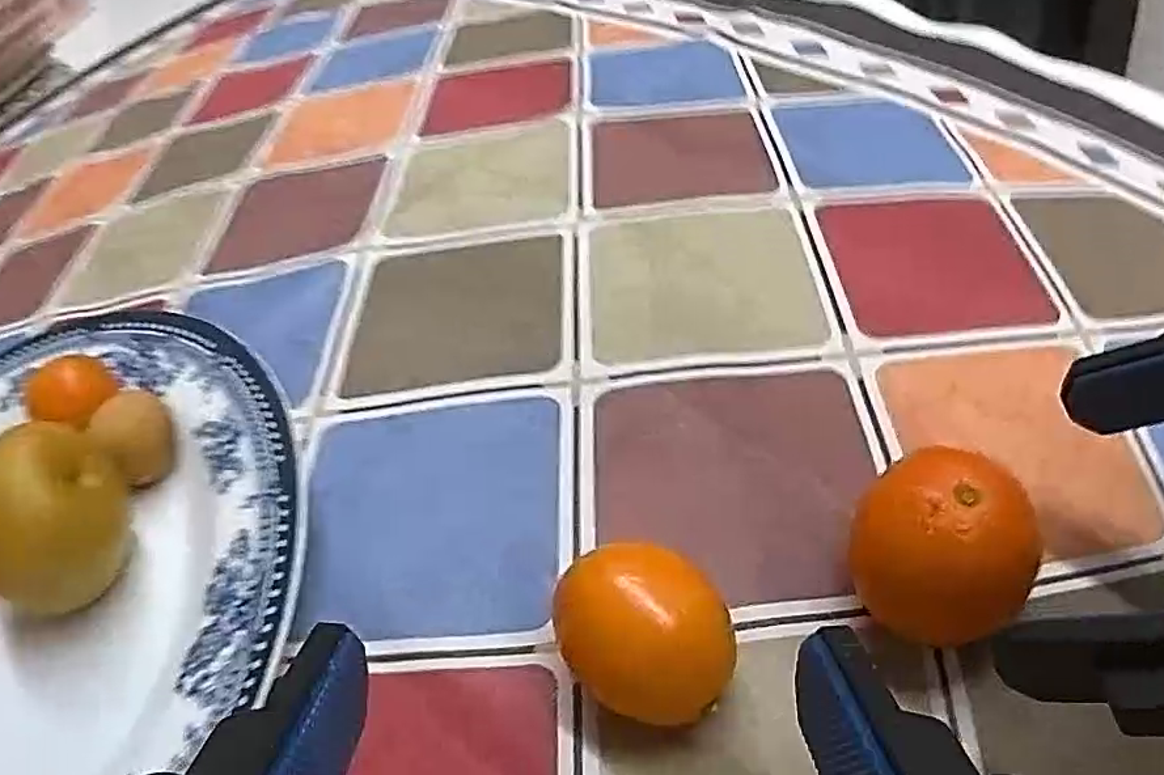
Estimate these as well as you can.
Q1. If the photo were rotated 360 degrees, which side would the blue-and-white plate at (x=258, y=592) end up on, left or right?
A. right
B. left
A1. B

Q2. As the camera sees it, on which side, left or right, is the smaller smooth orange at (x=647, y=634) free to be touched without a sideways swipe also catching the bigger round orange at (x=945, y=546)?
A. left
B. right
A2. A

Q3. Moving from the smaller smooth orange at (x=647, y=634) to the bigger round orange at (x=945, y=546), does the horizontal pixel coordinate increase?
A. yes
B. no
A3. A

